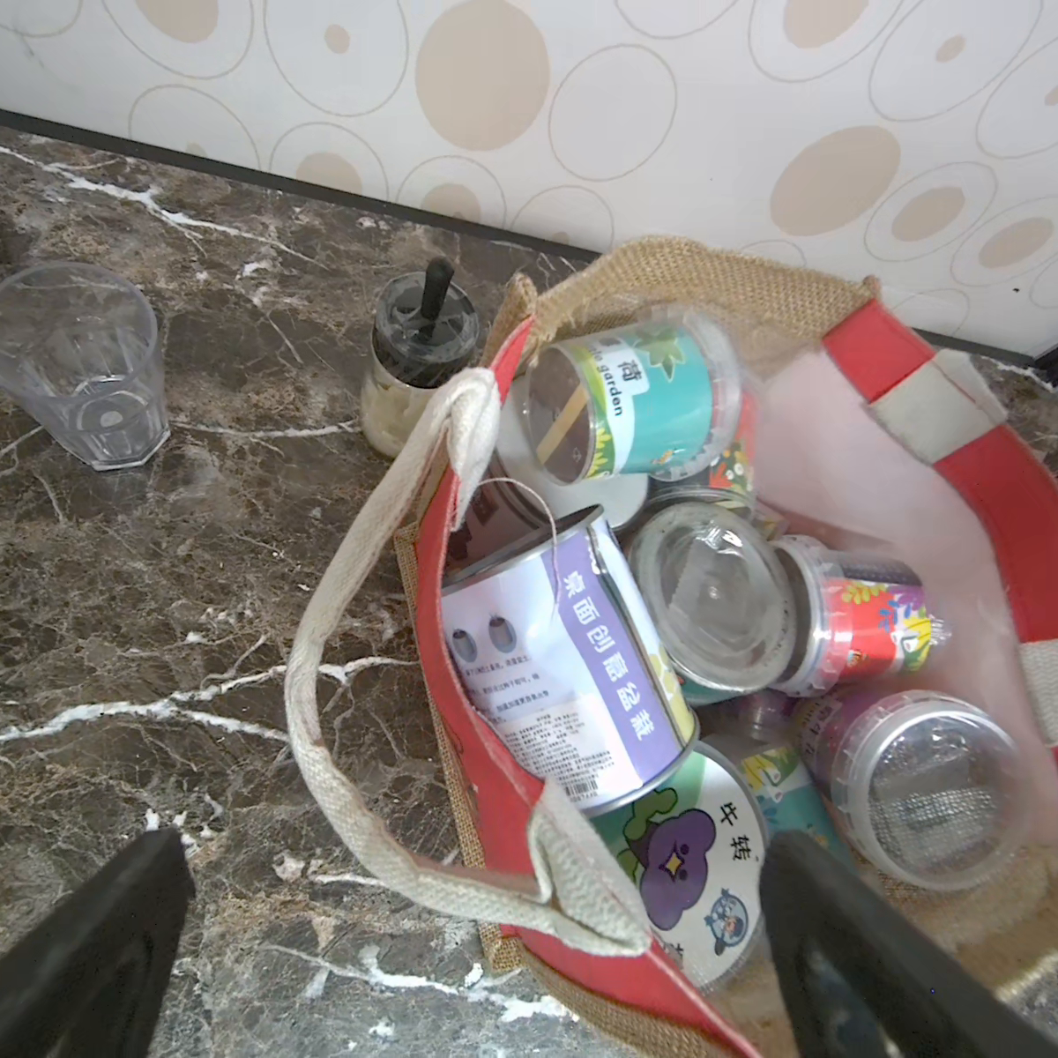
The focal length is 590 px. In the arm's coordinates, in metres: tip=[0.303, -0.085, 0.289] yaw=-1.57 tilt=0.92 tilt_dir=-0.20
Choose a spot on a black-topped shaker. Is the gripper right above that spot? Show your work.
Black-topped shaker: pixel (414, 356)
Spot straight below the gripper: (352, 830)
Error right in the picture ≈ 0.008 m
Error up in the picture ≈ 0.230 m
Picture right, in the arm's axes = (cos(yaw), sin(yaw)) = (cos(-1.57), sin(-1.57)) = (0.001, -1.000)
Picture up, in the arm's axes = (-sin(yaw), cos(yaw)) = (1.000, 0.001)
Move = error right * picture right + error up * picture up = 0.008 * (0.001, -1.000) + 0.230 * (1.000, 0.001) = (0.230, -0.008) m
Goal = tip + move = (0.303, -0.085) + (0.230, -0.008) = (0.533, -0.093) m
Length of the move = sqrt(0.230^2 + (-0.008)^2) = 0.230 m
Lined up (within 0.02 m)? 0.230 >= 0.02, so no
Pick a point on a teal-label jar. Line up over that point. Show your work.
Teal-label jar: pixel (644, 405)
Spot straight below the gripper: (352, 830)
Error right in the picture ≈ 0.081 m
Error up in the picture ≈ 0.139 m
Picture right, in the arm's axes = (cos(yaw), sin(yaw)) = (cos(-1.57), sin(-1.57)) = (0.001, -1.000)
Picture up, in the arm's axes = (-sin(yaw), cos(yaw)) = (1.000, 0.001)
Move = error right * picture right + error up * picture up = 0.081 * (0.001, -1.000) + 0.139 * (1.000, 0.001) = (0.139, -0.081) m
Goal = tip + move = (0.303, -0.085) + (0.139, -0.081) = (0.442, -0.166) m
Length of the move = sqrt(0.139^2 + (-0.081)^2) = 0.161 m
Lined up before moving (within 0.02 m)? 0.161 >= 0.02, so no
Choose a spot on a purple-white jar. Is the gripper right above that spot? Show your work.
Purple-white jar: pixel (569, 659)
Spot straight below the gripper: (352, 830)
Error right in the picture ≈ 0.049 m
Error up in the picture ≈ 0.049 m
Picture right, in the arm's axes = (cos(yaw), sin(yaw)) = (cos(-1.57), sin(-1.57)) = (0.001, -1.000)
Picture up, in the arm's axes = (-sin(yaw), cos(yaw)) = (1.000, 0.001)
Move = error right * picture right + error up * picture up = 0.049 * (0.001, -1.000) + 0.049 * (1.000, 0.001) = (0.049, -0.049) m
Goal = tip + move = (0.303, -0.085) + (0.049, -0.049) = (0.352, -0.134) m
Length of the move = sqrt(0.049^2 + (-0.049)^2) = 0.069 m
Lined up (within 0.02 m)? 0.069 >= 0.02, so no
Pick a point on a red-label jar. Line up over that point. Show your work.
Red-label jar: pixel (863, 613)
Spot straight below the gripper: (352, 830)
Error right in the picture ≈ 0.197 m
Error up in the picture ≈ 0.081 m
Picture right, in the arm's axes = (cos(yaw), sin(yaw)) = (cos(-1.57), sin(-1.57)) = (0.001, -1.000)
Picture up, in the arm's axes = (-sin(yaw), cos(yaw)) = (1.000, 0.001)
Move = error right * picture right + error up * picture up = 0.197 * (0.001, -1.000) + 0.081 * (1.000, 0.001) = (0.081, -0.197) m
Goal = tip + move = (0.303, -0.085) + (0.081, -0.197) = (0.384, -0.282) m
Length of the move = sqrt(0.081^2 + (-0.197)^2) = 0.213 m
Lined up before moving (within 0.02 m)? 0.213 >= 0.02, so no
